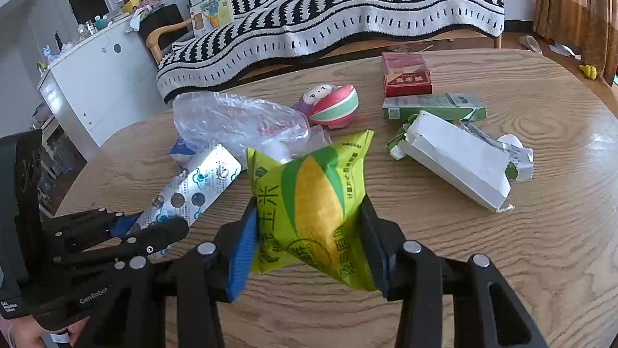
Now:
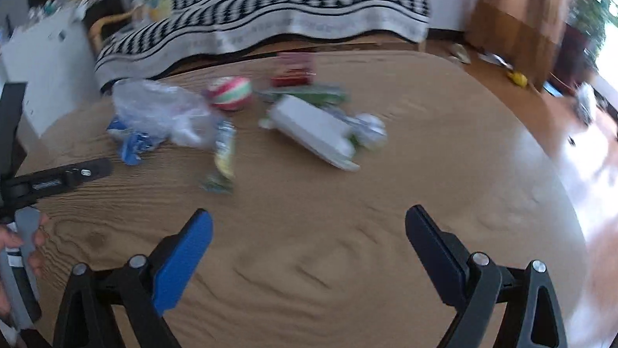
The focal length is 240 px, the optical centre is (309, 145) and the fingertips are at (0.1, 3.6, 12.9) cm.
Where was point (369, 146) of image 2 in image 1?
[519, 178]
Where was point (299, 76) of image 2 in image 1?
[416, 83]
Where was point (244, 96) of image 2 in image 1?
[352, 110]
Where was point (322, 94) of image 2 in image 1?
[455, 108]
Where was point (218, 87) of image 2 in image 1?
[317, 98]
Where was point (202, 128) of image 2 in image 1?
[303, 155]
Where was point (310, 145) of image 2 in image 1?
[461, 183]
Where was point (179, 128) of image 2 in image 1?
[271, 155]
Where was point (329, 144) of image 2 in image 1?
[490, 183]
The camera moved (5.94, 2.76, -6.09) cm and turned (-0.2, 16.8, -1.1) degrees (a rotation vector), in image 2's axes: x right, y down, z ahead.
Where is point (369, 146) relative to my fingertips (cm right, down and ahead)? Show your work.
Match in image 1: (519, 178)
Lens distortion: too large to triangulate
Depth by eye: about 23.9 cm
Right of the camera = (x - centre x) * depth / focal length = (369 - 309) * 23.9 / 240 = 6.0 cm
Down from the camera = (y - centre y) * depth / focal length = (146 - 145) * 23.9 / 240 = 0.1 cm
Offset = (right, down, depth) - fingertips = (6.0, 0.1, 23.9) - (0.1, 3.6, 12.9) = (5.9, -3.5, 11.0) cm
Between the fingers? no
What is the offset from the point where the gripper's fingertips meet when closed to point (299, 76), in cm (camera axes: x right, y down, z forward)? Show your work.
Match in image 1: (416, 83)
Lens distortion: too large to triangulate
Depth by eye: about 32.3 cm
Right of the camera: about -1.5 cm
Down from the camera: about -9.5 cm
Offset = (right, down, depth) - fingertips = (-1.5, -9.5, 32.3) - (0.1, 3.6, 12.9) = (-1.6, -13.1, 19.4) cm
Between the fingers? no
